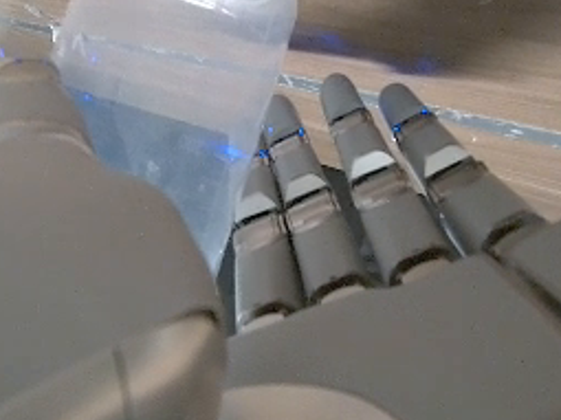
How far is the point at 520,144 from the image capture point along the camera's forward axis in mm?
226

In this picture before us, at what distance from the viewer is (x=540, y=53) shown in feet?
0.462

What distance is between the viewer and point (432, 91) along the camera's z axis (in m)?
0.199

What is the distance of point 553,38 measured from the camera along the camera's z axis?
0.130 m

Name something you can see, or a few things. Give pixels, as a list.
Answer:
- cup (172, 56)

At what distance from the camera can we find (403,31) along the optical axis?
0.513ft
